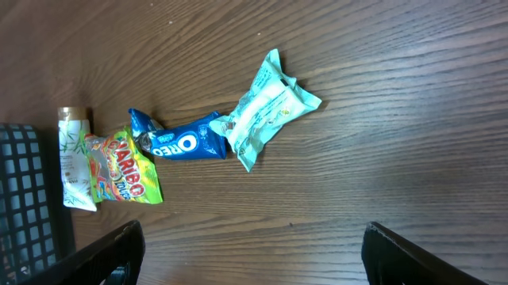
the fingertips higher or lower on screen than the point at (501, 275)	Higher
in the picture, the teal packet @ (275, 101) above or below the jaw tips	Above
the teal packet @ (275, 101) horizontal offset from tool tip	Right: 23 millimeters
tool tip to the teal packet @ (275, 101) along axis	183 millimeters
